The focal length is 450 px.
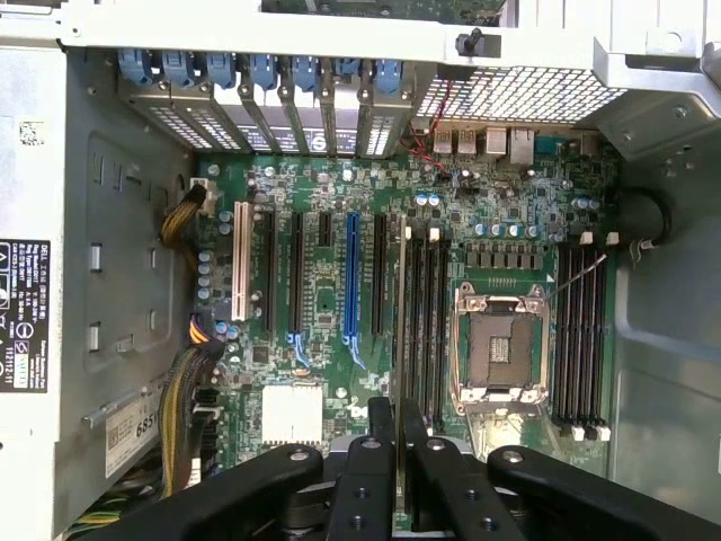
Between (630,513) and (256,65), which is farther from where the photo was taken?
(256,65)

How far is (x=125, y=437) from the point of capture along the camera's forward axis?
247 mm

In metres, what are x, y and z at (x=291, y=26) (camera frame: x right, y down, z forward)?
(-0.028, -0.103, 0.182)

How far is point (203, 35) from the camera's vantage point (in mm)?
180

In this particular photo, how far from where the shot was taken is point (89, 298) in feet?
0.68

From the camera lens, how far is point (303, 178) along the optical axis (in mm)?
335

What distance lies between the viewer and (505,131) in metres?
0.31

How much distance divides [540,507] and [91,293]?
20.6cm

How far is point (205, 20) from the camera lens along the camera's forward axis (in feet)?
0.59

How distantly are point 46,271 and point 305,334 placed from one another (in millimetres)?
183

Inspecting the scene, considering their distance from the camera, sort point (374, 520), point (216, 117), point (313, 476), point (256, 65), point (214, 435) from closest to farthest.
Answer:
1. point (374, 520)
2. point (313, 476)
3. point (256, 65)
4. point (216, 117)
5. point (214, 435)

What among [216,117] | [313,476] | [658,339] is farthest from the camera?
[658,339]

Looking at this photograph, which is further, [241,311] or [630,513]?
[241,311]

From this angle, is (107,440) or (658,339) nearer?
(107,440)

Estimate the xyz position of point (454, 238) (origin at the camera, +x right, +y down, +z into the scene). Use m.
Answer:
(0.072, -0.028, 0.339)

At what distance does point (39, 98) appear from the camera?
0.599 ft

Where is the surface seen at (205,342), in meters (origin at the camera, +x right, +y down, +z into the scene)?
(-0.095, 0.041, 0.273)

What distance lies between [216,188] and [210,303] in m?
0.09

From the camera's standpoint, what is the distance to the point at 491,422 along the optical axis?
0.34 m

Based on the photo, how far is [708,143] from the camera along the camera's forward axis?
9.38 inches

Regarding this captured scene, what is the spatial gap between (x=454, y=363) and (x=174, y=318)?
208 mm

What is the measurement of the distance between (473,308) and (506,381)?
0.205 feet

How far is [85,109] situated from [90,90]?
0.01 metres
